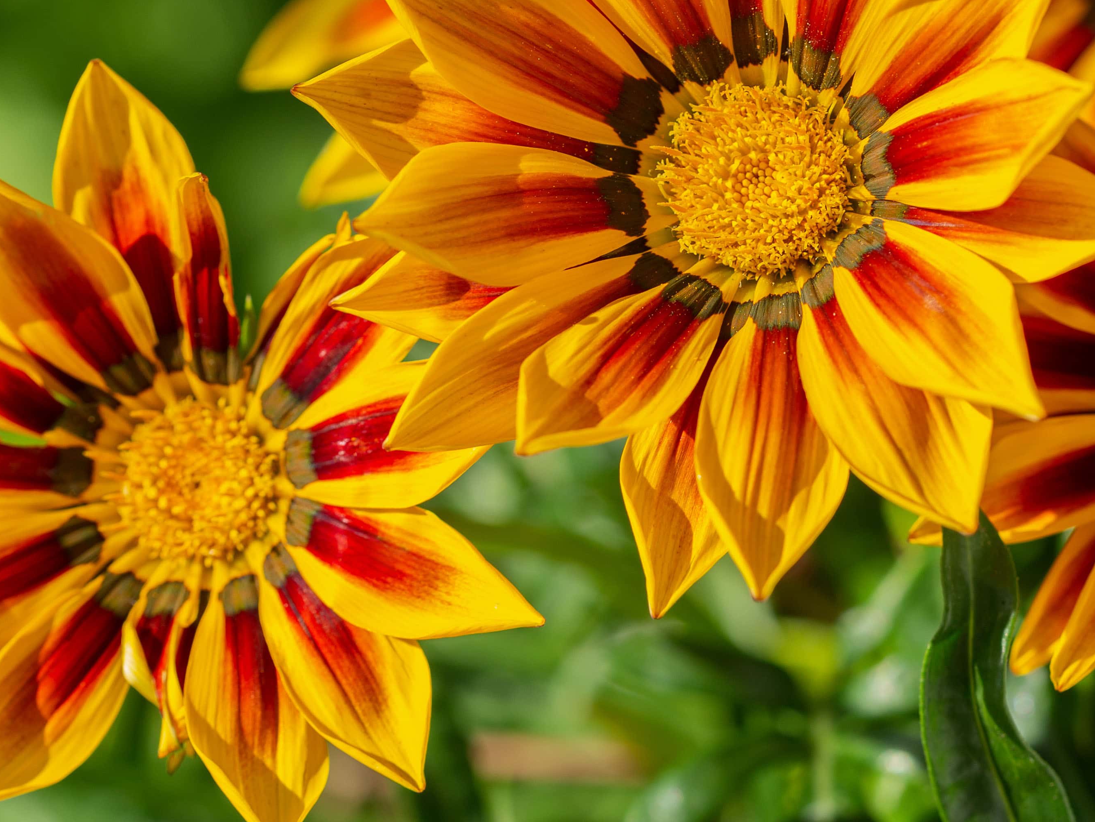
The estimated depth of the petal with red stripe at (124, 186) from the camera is 8.7 in.
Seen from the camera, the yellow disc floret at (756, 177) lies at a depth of 8.6 in.
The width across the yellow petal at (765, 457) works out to 0.5 in.
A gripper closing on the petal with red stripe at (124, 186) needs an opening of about 0.5 in.
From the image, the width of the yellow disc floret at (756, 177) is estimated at 0.7 in.
